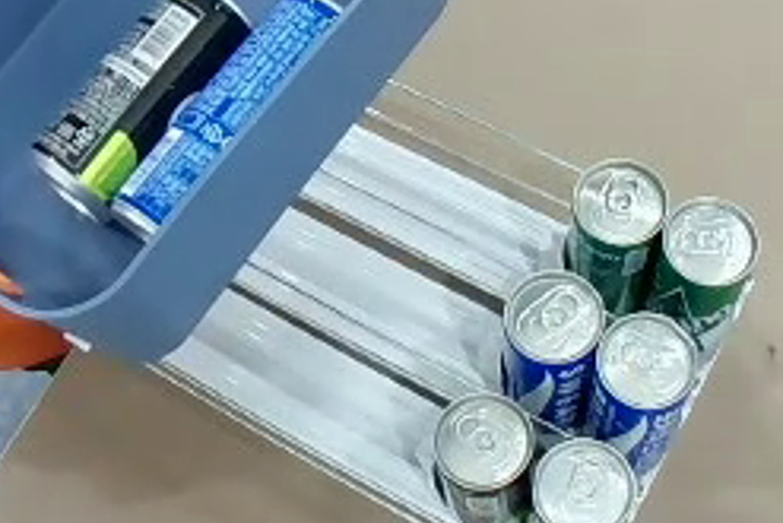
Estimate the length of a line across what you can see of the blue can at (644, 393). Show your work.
True size ~ 4.7 cm
Endpoints: (598, 374), (683, 409)
Size in the image = sqrt((683 - 598)**2 + (409 - 374)**2) = 92 px
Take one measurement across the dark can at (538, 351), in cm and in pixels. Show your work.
True size ~ 4.5 cm
Endpoints: (505, 351), (594, 351)
Size in the image = 594 - 505 = 89 px
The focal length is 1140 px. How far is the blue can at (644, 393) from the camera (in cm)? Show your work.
Depth = focal length * true size / size in the image = 1140 * 4.7 / 92 = 58.2 cm
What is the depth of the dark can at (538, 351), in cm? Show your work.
Depth = focal length * true size / size in the image = 1140 * 4.5 / 89 = 57.6 cm
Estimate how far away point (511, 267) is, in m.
0.74
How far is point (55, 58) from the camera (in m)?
0.57
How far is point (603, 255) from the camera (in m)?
0.60
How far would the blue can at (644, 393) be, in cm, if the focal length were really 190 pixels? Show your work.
Depth = focal length * true size / size in the image = 190 * 4.7 / 92 = 9.7 cm
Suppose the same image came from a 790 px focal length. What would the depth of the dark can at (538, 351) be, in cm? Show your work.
Depth = focal length * true size / size in the image = 790 * 4.5 / 89 = 39.9 cm
